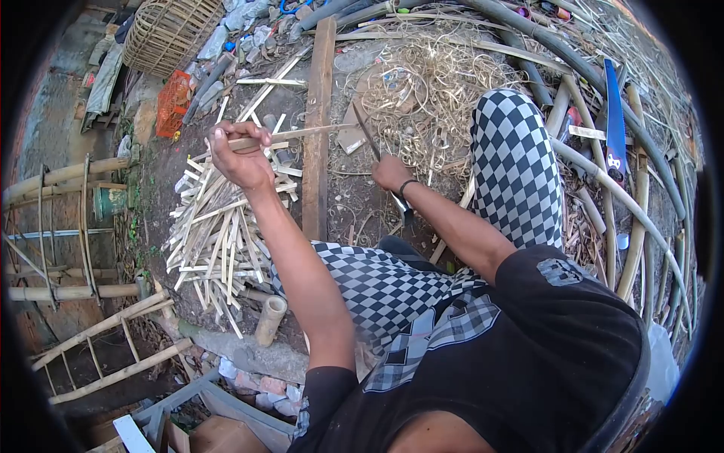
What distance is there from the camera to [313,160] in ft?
2.298

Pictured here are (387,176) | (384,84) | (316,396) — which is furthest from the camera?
(384,84)

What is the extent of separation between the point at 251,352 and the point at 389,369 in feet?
2.805

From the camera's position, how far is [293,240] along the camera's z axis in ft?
1.122

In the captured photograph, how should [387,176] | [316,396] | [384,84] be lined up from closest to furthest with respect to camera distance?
[316,396] < [387,176] < [384,84]

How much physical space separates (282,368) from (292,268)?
2.264 ft

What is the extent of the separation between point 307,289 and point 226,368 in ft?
3.218

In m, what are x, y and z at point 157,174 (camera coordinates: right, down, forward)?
(-1.323, -0.323, 1.071)

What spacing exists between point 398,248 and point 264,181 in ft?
1.502

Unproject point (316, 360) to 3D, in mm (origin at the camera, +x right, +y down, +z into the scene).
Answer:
(-64, 209, 305)

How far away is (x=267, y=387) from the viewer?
0.786 m

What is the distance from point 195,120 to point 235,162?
1.199m

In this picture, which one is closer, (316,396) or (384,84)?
(316,396)

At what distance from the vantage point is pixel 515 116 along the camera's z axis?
242 millimetres

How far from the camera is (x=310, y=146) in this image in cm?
70.3

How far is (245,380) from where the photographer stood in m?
0.841

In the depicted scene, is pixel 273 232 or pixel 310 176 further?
pixel 310 176

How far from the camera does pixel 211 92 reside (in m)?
0.918

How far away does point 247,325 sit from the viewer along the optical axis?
2.974 feet

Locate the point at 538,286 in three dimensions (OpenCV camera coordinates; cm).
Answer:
(19.9, 7.0, 19.2)

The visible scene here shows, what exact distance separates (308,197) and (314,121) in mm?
247

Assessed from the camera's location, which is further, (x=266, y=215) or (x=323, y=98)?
(x=323, y=98)

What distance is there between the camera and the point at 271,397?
81.7cm
